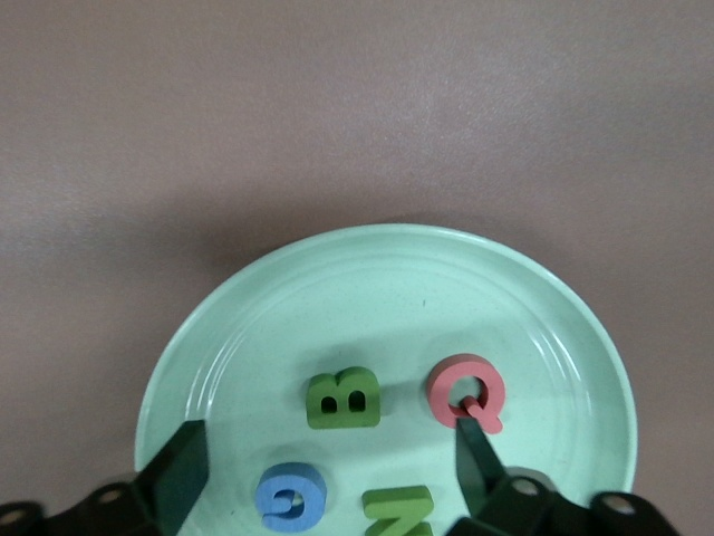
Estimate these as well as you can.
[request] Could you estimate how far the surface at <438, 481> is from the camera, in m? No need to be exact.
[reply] 0.20 m or so.
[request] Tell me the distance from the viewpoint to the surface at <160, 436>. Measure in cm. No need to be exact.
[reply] Approximately 17 cm.
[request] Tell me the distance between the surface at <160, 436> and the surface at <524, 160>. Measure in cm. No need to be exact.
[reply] I'd say 18 cm.
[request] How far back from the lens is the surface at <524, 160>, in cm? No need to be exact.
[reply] It's roughly 17 cm from the lens.
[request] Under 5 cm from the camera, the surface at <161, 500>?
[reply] No.
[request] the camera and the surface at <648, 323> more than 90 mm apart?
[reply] Yes.
